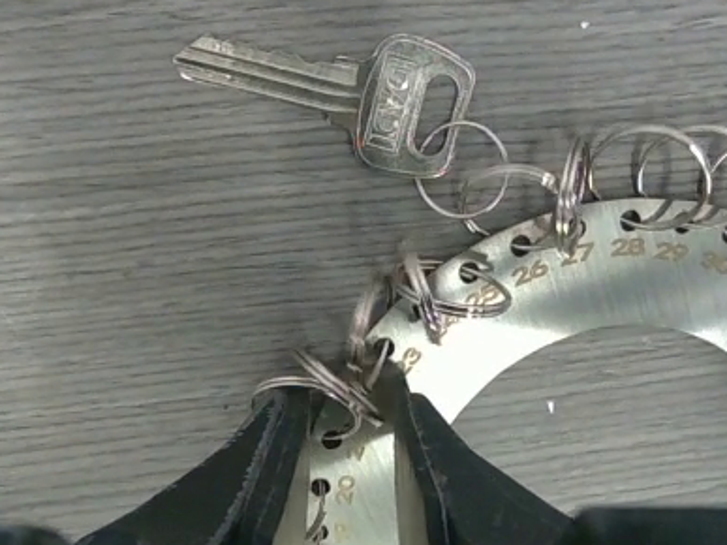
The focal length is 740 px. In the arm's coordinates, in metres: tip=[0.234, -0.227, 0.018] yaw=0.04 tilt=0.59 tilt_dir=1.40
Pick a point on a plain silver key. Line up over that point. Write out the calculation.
Plain silver key: at (371, 98)
Where the gripper would land: (348, 403)
Offset right in the picture: about 0.004 m
Offset up in the picture: about 0.060 m
Picture right, in the arm's axes = (cos(yaw), sin(yaw)) = (cos(0.04), sin(0.04)) = (0.999, 0.040)
Picture up, in the arm's axes = (-sin(yaw), cos(yaw)) = (-0.040, 0.999)
Move = offset right * picture right + offset up * picture up = 0.004 * (0.999, 0.040) + 0.060 * (-0.040, 0.999) = (0.002, 0.060) m
New position = tip + move = (0.234, -0.227) + (0.002, 0.060) = (0.236, -0.167) m
Distance to move = sqrt(0.002^2 + 0.060^2) = 0.060 m
Lined up already (within 0.02 m)? 0.060 >= 0.02, so no
